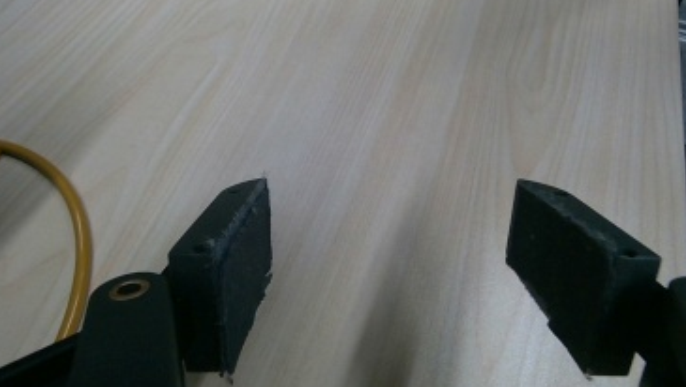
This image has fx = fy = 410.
- Estimate the distance between the camera and the surface at [198, 320]. Use inches.
- 2.9 inches.
- Range to the surface at [183, 34]? Use inches.
- 8.7 inches.
- Can you tell how far the surface at [324, 316] is from the camera? Use inches.
- 6.1 inches.
- How far back from the lens is the surface at [459, 196]? Use inches.
- 6.9 inches.
- How far does the surface at [162, 19] sit from the surface at [183, 34]? Use inches.
- 0.7 inches.
- Is the surface at [162, 19] nearer to the camera than the surface at [79, 141], or the other way round?
- The surface at [79, 141].
- Depth estimate for the surface at [598, 38], please. Use inches.
- 8.5 inches.
- What's the distance between the surface at [459, 196] and the surface at [598, 38]? Use inches.
- 5.2 inches.
